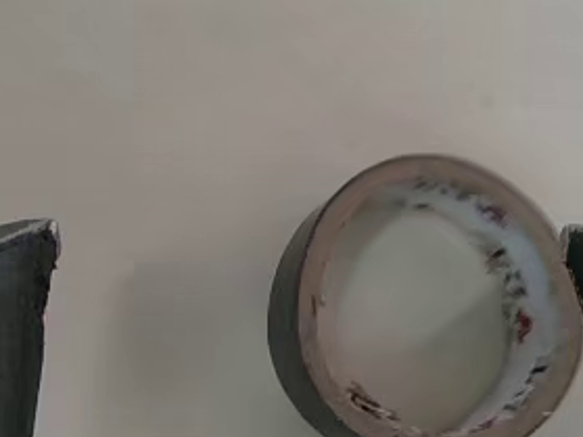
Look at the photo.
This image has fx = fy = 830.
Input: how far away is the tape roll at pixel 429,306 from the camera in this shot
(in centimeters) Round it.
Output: Close to 15 centimeters.
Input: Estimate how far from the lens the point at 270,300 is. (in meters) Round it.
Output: It's about 0.14 meters away.
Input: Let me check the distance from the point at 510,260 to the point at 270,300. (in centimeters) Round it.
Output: I get 4 centimeters.
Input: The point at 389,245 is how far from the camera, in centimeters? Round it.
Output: Its depth is about 15 centimeters.
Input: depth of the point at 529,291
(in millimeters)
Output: Estimated at 144 millimeters.
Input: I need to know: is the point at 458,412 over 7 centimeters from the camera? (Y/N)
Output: Y
